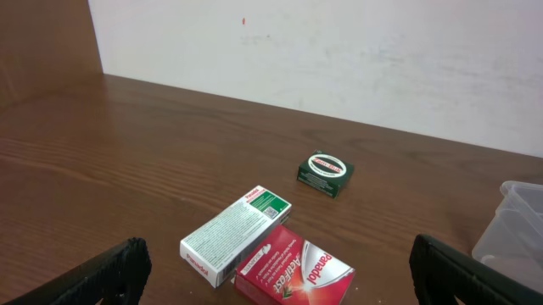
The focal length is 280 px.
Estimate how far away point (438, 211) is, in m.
0.381
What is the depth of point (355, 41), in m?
0.520
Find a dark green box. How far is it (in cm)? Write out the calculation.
Position in the image: (325, 173)
Edge pixels: (303, 161), (345, 182)
Span in pixels = sqrt((345 - 303)^2 + (182 - 161)^2) = 47 px
Actual span ≈ 6.5 cm
Depth = focal length * actual span / span in pixels = 280 * 6.5 / 47 = 38.7 cm
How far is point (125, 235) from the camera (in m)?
0.291
